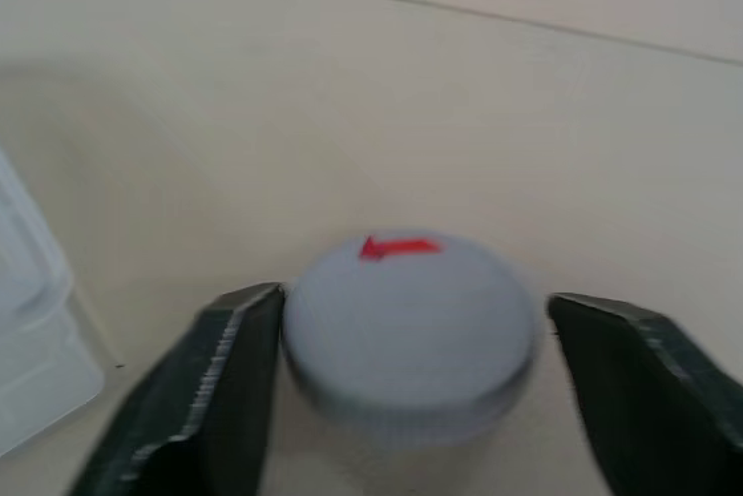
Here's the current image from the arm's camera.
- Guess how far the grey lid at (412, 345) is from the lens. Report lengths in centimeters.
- Approximately 8.8 cm.
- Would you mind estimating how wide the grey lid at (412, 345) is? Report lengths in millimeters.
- My estimate is 44 mm.
